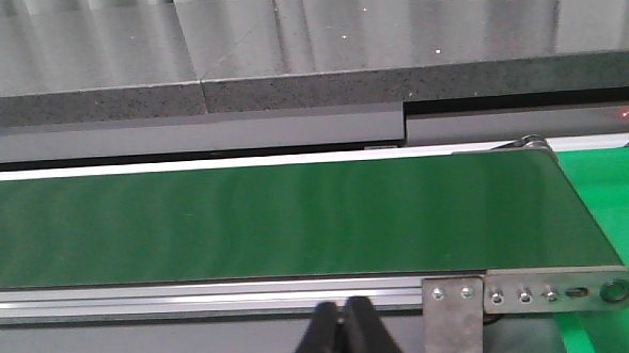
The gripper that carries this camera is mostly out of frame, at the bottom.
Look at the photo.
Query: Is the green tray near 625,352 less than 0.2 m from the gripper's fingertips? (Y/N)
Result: N.
